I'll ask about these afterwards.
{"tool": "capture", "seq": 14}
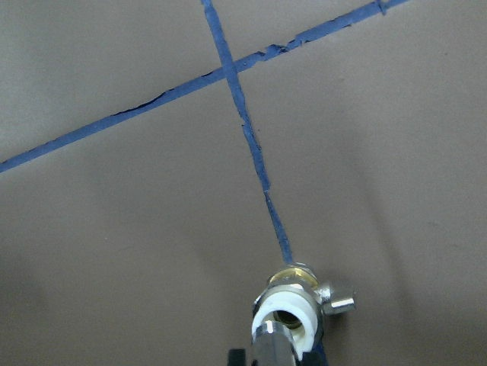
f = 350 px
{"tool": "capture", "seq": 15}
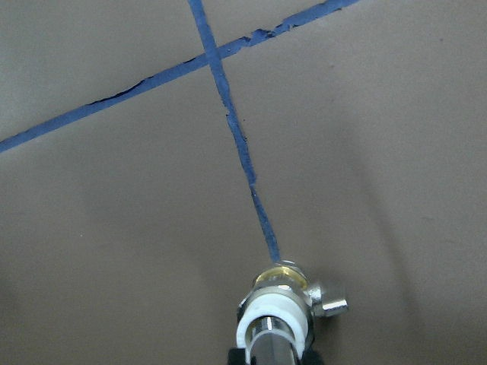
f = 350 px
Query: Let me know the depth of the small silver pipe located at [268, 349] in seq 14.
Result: Roughly 15 cm.
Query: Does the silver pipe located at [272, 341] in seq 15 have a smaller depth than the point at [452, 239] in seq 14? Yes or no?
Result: Yes.
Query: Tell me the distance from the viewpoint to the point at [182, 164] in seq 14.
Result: Roughly 30 cm.
